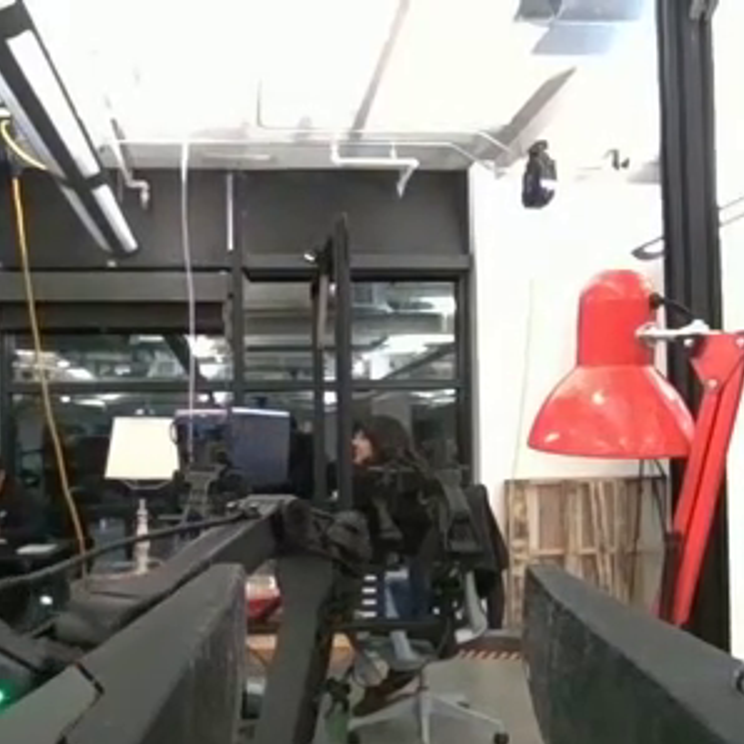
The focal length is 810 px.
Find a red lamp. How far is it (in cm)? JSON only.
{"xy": [612, 415], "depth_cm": 57.7}
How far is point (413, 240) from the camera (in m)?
5.256
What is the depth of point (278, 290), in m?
5.091
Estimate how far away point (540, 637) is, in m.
0.099
